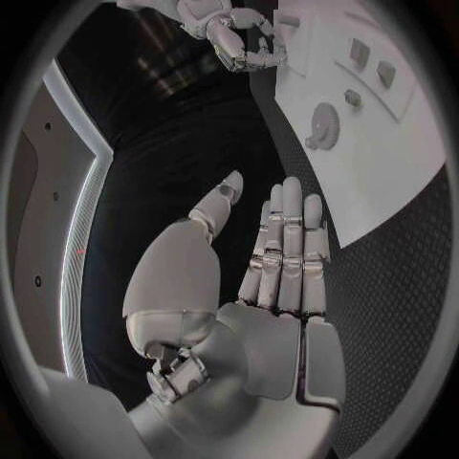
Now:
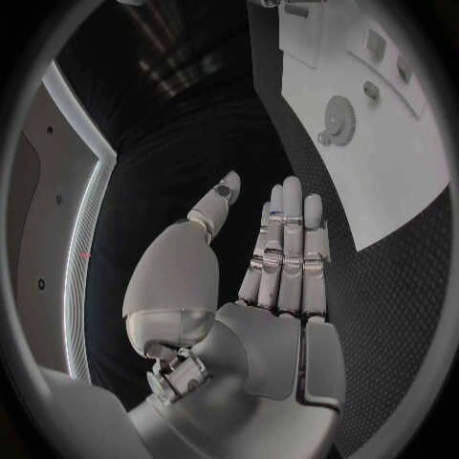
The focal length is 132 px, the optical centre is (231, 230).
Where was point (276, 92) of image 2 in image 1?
[270, 96]
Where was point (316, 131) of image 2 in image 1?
[303, 136]
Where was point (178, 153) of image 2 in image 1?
[175, 152]
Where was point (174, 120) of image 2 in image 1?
[171, 119]
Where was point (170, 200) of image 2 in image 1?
[167, 198]
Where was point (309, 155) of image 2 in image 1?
[298, 157]
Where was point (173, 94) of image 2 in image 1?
[171, 92]
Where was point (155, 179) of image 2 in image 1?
[152, 177]
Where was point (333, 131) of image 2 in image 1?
[318, 136]
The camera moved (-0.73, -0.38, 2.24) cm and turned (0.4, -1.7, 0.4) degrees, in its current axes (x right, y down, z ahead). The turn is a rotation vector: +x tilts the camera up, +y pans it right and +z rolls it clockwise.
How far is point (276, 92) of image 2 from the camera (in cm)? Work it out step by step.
Same point in image 1: (270, 96)
Lens distortion: too large to triangulate
Estimated depth ≈ 33.0 cm
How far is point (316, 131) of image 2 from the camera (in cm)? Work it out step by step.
Same point in image 1: (303, 136)
Lens distortion: too large to triangulate
Estimated depth ≈ 20.5 cm
